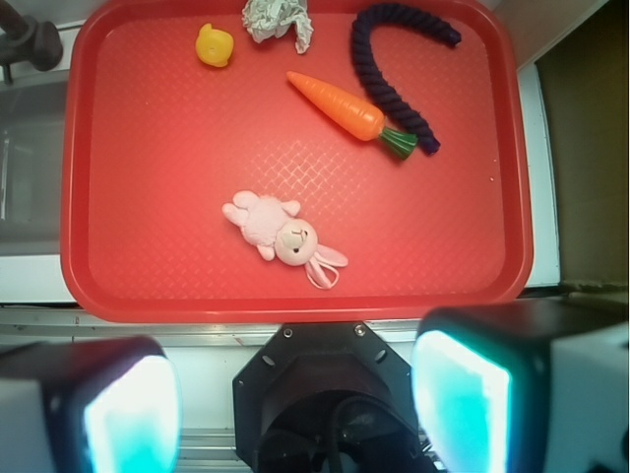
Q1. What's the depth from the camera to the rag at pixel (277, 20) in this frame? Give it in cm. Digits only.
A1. 26.1

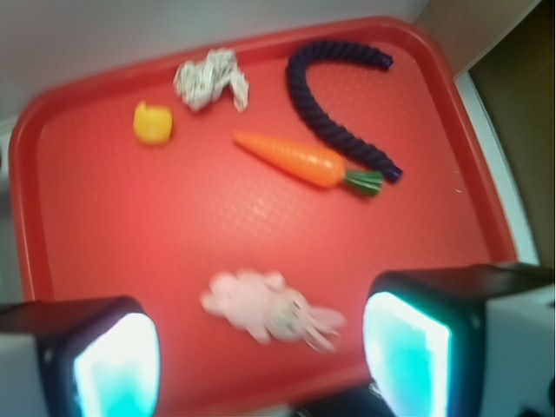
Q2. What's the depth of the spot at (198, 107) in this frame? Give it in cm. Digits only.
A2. 24.2

